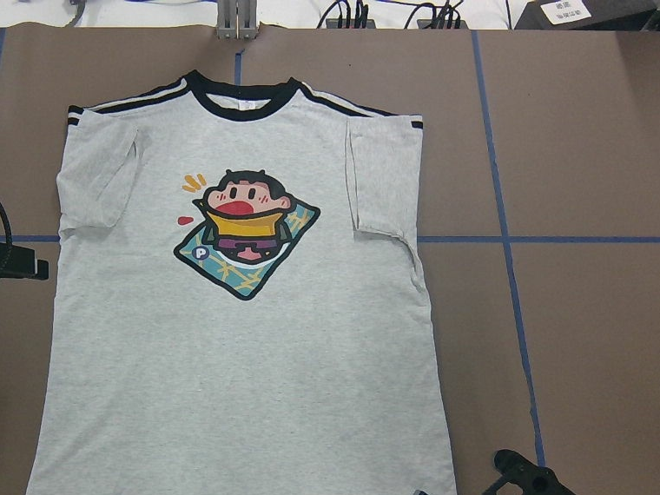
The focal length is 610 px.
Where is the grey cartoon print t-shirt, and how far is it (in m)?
(239, 346), 0.837 m
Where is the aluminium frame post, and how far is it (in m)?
(236, 19), 0.991 m
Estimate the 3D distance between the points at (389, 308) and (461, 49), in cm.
50.3
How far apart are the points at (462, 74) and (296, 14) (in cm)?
36.9
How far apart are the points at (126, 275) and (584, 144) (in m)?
0.748
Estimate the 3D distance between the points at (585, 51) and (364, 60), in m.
0.376
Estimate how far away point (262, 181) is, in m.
0.932
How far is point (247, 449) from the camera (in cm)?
78.9
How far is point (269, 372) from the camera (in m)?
0.827
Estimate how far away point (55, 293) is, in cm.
86.3
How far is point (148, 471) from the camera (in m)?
0.776
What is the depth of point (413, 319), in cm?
85.3
